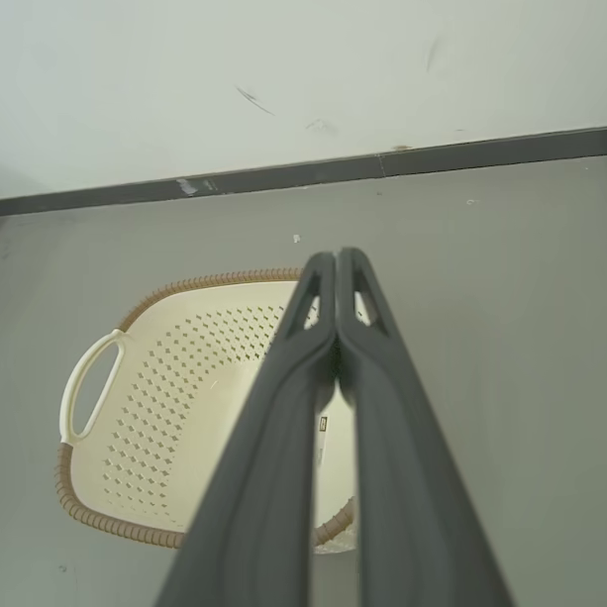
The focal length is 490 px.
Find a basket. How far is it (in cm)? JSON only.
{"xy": [189, 338], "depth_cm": 53.9}
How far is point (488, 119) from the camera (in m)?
0.613
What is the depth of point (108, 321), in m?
0.712
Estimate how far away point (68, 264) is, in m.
0.838
